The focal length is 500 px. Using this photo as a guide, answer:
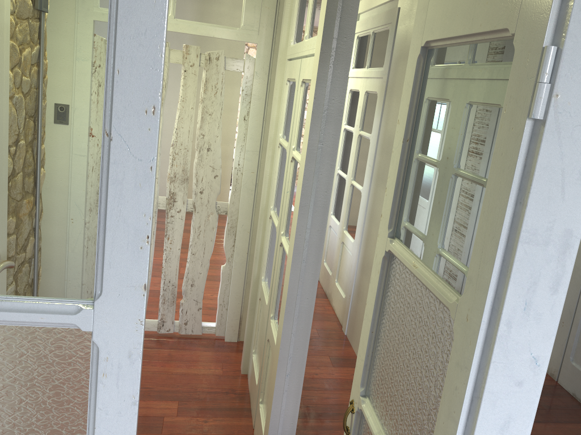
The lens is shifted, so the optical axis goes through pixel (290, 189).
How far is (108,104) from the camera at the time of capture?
24.9 inches

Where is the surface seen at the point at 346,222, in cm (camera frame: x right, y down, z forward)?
(50, 30, 448)

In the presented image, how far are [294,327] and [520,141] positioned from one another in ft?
4.87

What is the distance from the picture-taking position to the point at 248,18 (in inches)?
130

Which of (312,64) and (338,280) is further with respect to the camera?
(338,280)

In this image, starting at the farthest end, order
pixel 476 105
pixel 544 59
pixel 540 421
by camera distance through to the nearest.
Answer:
pixel 540 421
pixel 476 105
pixel 544 59

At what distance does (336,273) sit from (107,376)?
3983 millimetres

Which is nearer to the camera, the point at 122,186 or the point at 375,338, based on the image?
the point at 122,186

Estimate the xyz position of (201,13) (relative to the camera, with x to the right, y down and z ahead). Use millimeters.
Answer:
(-1173, -2316, 6593)

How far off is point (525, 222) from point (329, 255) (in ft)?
13.9

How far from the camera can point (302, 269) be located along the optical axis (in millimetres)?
1990

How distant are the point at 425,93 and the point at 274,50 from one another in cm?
241

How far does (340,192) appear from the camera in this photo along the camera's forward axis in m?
5.08

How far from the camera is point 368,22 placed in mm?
4301

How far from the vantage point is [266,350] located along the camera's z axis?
2.67 metres

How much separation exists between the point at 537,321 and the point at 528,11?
0.47 m

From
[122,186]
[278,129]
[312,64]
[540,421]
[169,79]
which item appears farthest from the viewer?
[169,79]

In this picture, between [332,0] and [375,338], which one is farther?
[332,0]

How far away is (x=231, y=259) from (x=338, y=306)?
124 centimetres

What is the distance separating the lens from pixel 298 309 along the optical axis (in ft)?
6.65

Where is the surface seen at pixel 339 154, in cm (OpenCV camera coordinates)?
(48, -34, 487)

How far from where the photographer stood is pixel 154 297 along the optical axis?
4.35m

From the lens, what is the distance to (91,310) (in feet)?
2.22
